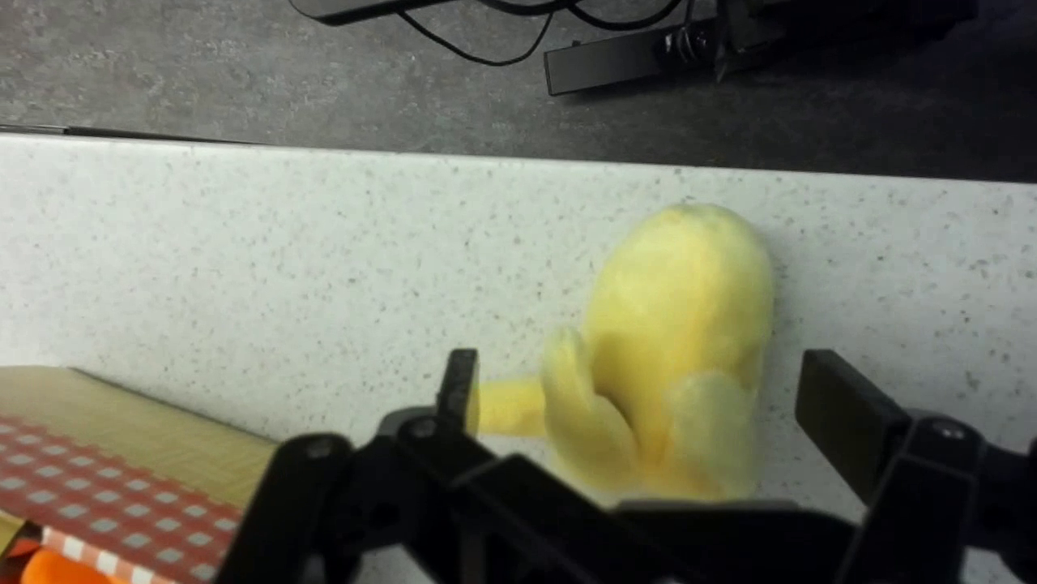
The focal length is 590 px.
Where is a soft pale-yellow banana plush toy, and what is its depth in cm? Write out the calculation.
Position in the image: (638, 400)
Edge pixels: (612, 496), (638, 226)
Size in the image = sqrt((638 - 612)^2 + (496 - 226)^2) = 271 px
Actual size ≈ 7.7 cm
Depth = focal length * actual size / size in the image = 590 * 7.7 / 271 = 16.8 cm
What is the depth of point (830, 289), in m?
0.186
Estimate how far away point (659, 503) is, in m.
0.099
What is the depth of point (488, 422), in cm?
21.1
